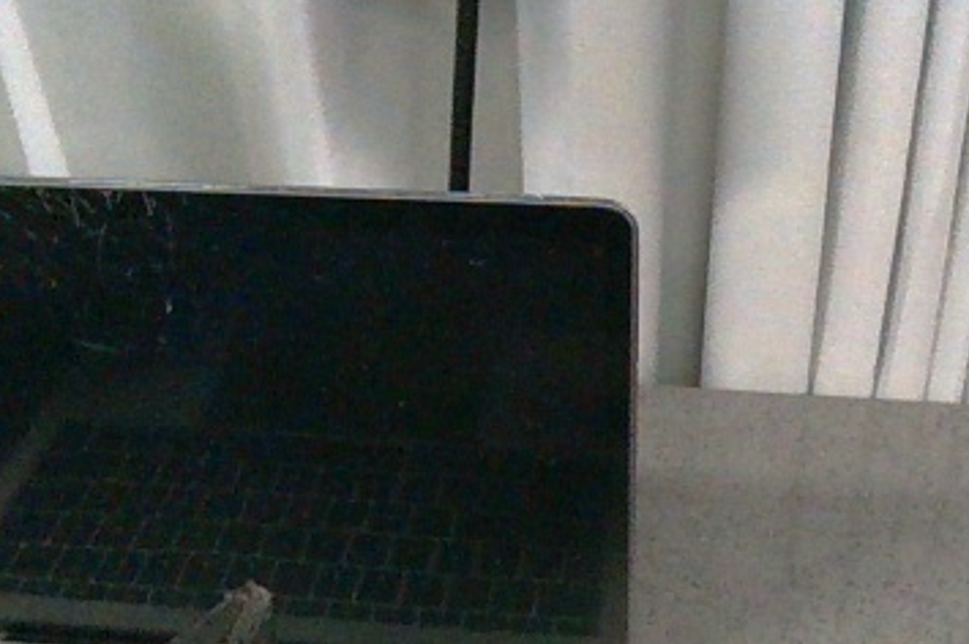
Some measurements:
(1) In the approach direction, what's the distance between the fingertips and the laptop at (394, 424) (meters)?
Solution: Around 0.220 m
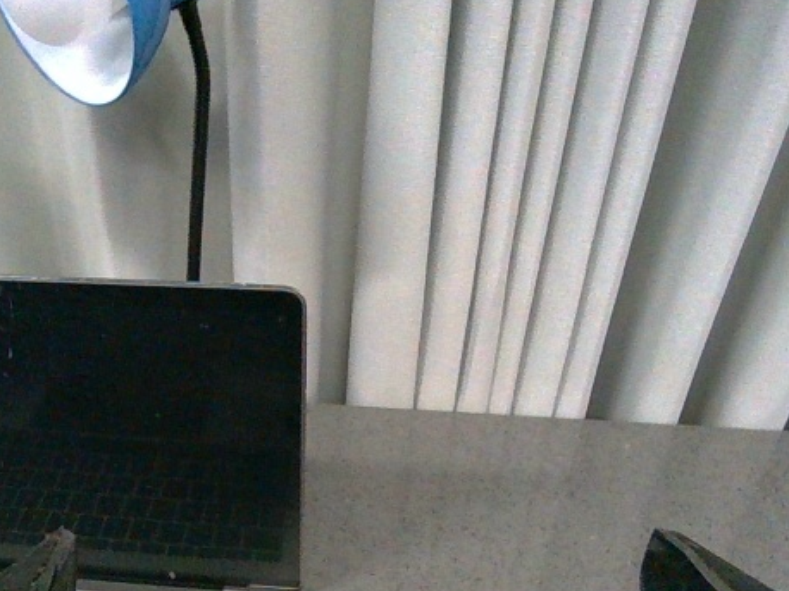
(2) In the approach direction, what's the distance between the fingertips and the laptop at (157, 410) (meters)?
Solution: Around 0.217 m
